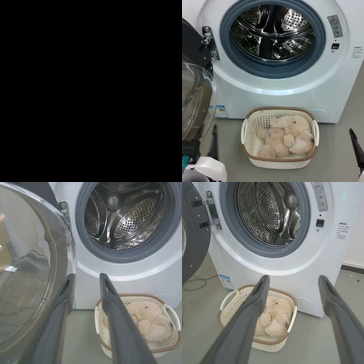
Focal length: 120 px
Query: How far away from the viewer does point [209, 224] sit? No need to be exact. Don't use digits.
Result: Fifty-three centimetres
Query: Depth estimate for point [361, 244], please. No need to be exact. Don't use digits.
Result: Seventy-eight centimetres
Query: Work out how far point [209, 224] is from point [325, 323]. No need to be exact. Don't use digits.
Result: Seventy-one centimetres
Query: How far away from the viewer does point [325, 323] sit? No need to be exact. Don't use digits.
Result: Sixty-three centimetres
